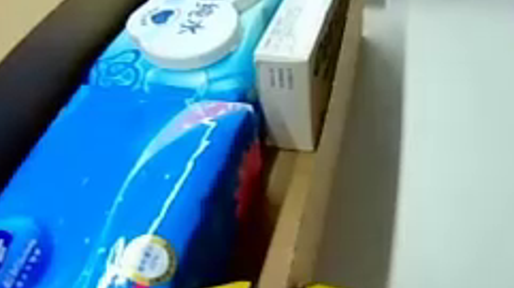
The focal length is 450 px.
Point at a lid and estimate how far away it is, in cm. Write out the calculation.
Position in the image: (184, 37)
Edge pixels: (137, 42), (239, 26)
Size in the image = sqrt((239 - 137)^2 + (42 - 26)^2) = 103 px
Real size: about 5.8 cm
Depth = focal length * real size / size in the image = 450 * 5.8 / 103 = 25.3 cm
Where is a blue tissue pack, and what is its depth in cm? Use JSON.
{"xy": [114, 222], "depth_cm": 15.9}
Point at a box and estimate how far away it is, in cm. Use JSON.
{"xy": [293, 58], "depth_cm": 21.6}
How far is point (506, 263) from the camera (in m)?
0.190
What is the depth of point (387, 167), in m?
0.246
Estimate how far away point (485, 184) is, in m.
0.229
